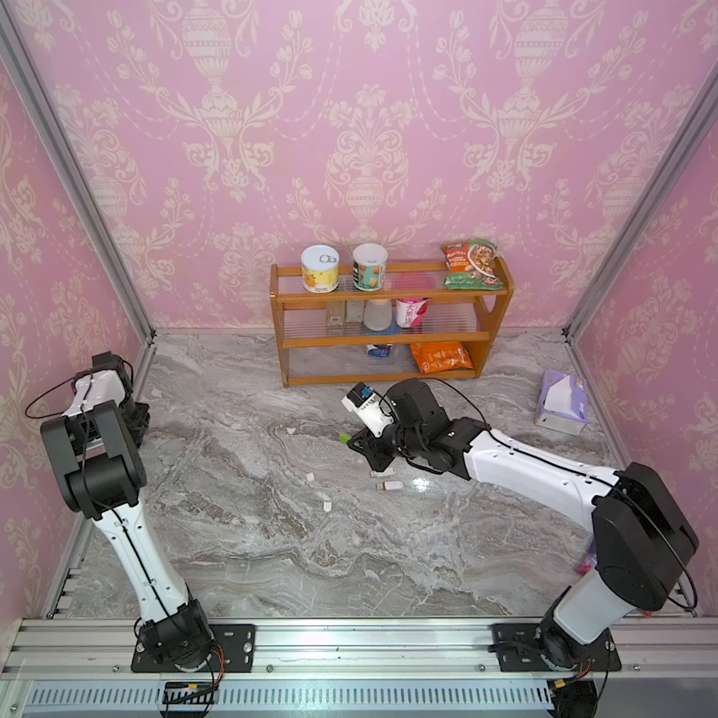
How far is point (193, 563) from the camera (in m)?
0.847
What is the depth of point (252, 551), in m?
0.861
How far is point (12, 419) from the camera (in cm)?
76.0
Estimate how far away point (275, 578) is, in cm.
83.1
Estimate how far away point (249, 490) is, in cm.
93.9
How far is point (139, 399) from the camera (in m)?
1.103
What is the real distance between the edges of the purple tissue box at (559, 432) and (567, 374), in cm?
13.7
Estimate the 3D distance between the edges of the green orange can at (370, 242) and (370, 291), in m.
0.096
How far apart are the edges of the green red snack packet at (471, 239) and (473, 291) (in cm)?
12.2
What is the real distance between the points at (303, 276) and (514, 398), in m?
0.597
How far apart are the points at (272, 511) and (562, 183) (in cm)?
91.0
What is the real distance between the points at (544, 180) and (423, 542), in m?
0.777
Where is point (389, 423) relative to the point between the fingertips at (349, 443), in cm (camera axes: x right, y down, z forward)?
6.8, -4.6, -7.6
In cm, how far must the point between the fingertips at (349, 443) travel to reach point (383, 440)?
11.6
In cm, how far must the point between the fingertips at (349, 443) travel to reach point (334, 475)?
13.8
